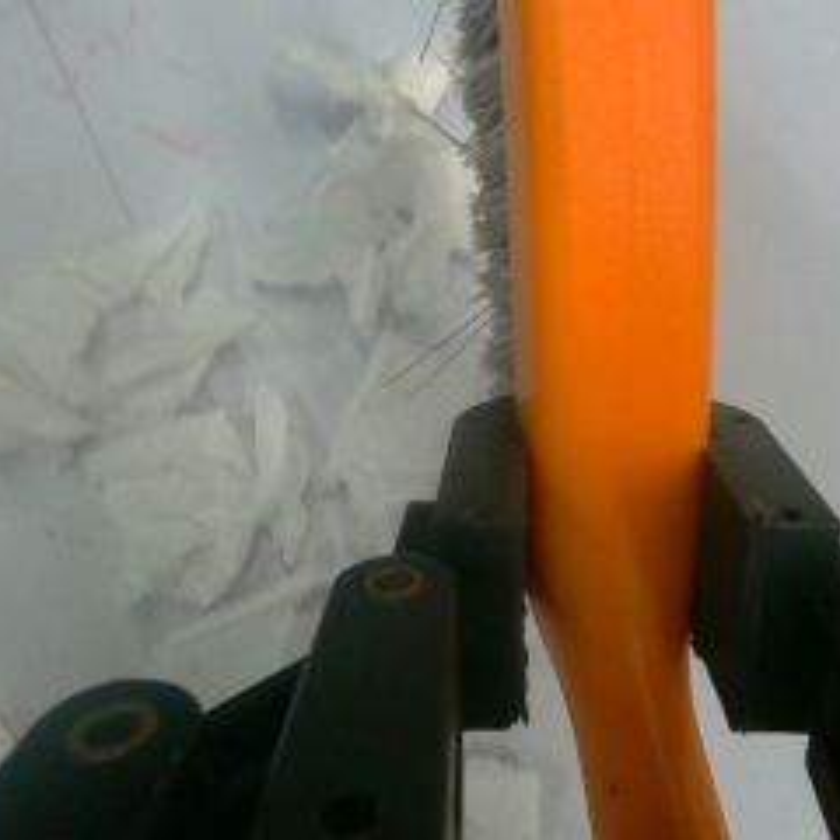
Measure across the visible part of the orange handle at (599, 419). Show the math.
True size ≈ 2.1 cm
Edge pixels: (524, 420), (706, 418)
Size in pixels = sqrt((706 - 524)^2 + (420 - 418)^2) = 182 px
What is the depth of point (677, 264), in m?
0.085
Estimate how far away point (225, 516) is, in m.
0.193
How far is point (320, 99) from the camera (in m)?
0.227
